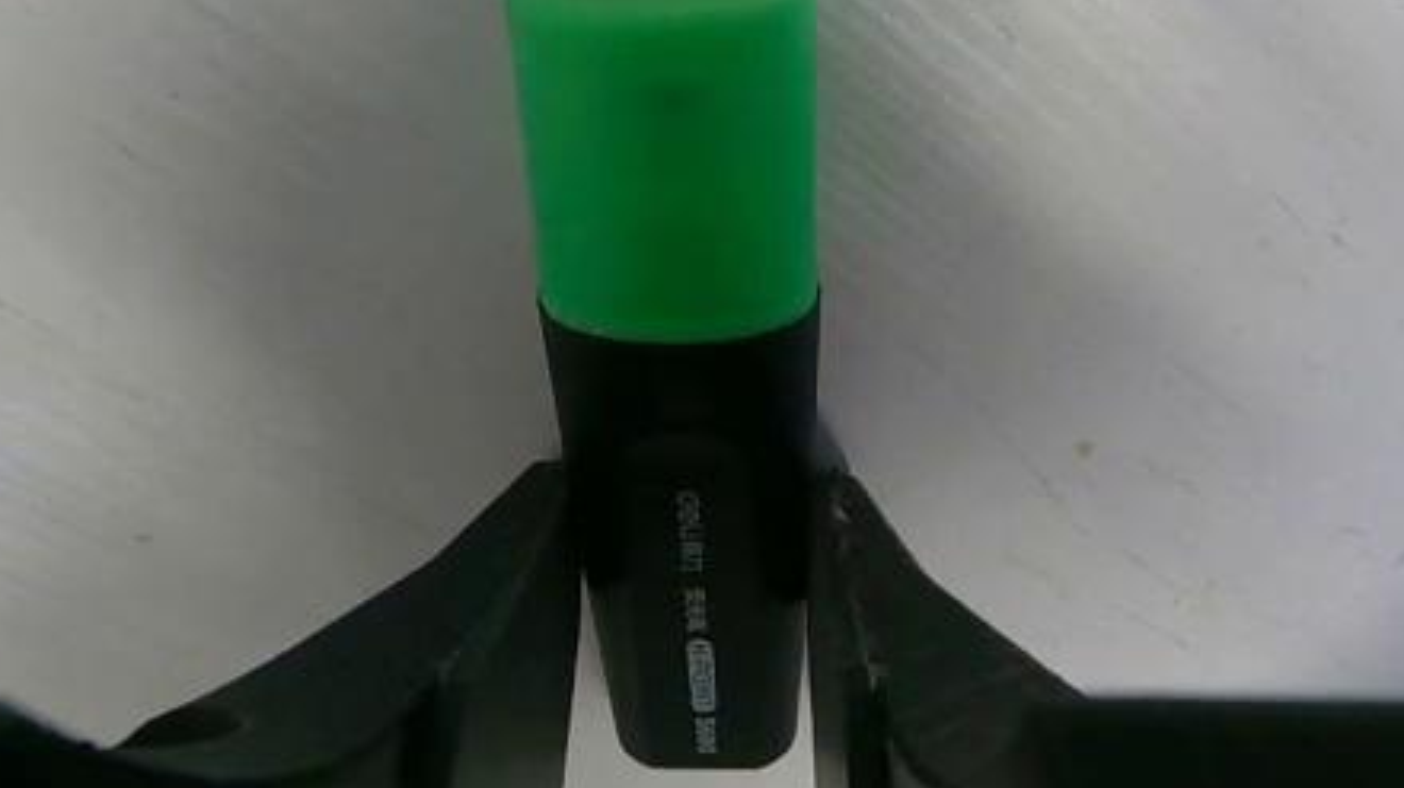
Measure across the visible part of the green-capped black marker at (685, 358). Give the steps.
Physical size ≈ 2.6 cm
Edge pixels: (550, 361), (815, 356)
Apparent size = √((815 − 550)² + (361 − 356)²) = 265 px
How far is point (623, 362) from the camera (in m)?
0.120
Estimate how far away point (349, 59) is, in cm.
11.9
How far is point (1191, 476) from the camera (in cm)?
14.7
